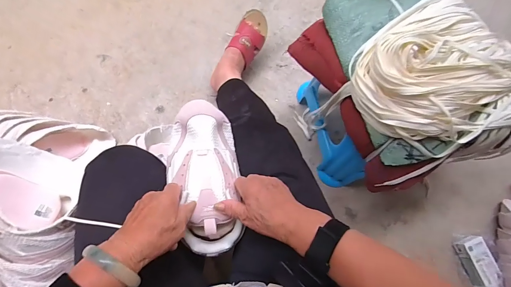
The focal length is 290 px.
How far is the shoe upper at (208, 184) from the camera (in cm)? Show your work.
Endpoints: (188, 101), (217, 255)
Real size ≈ 23.6 cm
Apparent size = √((217 - 188)² + (255 - 101)²) = 157 px
Depth = focal length · real size / apparent size = 290 · 23.6 / 157 = 43.6 cm
